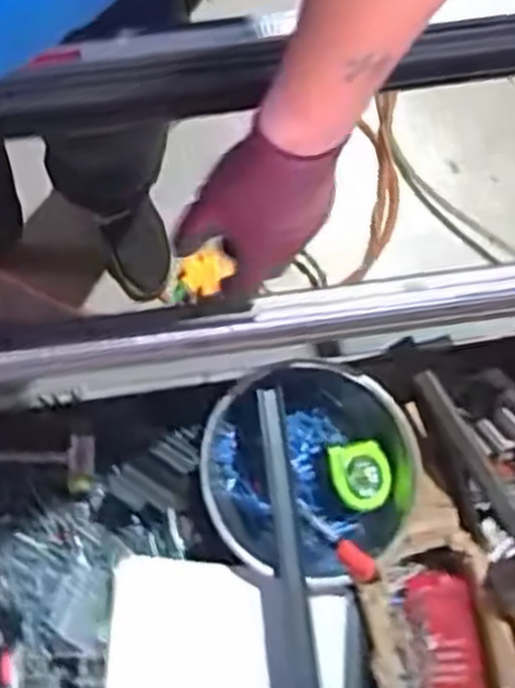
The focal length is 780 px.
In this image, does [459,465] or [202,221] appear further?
[459,465]

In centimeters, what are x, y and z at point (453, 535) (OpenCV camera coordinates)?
(18.7, 17.8, 84.9)

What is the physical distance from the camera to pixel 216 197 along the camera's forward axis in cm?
55.7

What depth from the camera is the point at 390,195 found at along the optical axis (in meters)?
1.560

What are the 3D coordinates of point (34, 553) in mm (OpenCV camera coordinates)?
(-237, 212, 852)

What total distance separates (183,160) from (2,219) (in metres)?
0.410

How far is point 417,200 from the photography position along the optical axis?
1592 millimetres

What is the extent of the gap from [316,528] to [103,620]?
22.9cm

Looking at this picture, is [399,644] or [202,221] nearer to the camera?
[202,221]

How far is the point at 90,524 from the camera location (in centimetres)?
85.8

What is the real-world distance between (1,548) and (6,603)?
5.1 cm

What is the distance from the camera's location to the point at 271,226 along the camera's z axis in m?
0.547

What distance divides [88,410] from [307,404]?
238 millimetres

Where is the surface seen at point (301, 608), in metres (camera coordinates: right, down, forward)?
(0.035, 0.236, 0.799)

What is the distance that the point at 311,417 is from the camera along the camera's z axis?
89.6 centimetres

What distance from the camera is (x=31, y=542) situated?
85.3 cm

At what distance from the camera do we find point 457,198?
1.665 metres

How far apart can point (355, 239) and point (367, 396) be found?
716 millimetres

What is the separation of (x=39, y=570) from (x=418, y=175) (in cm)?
115.9

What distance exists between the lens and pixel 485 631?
863 mm
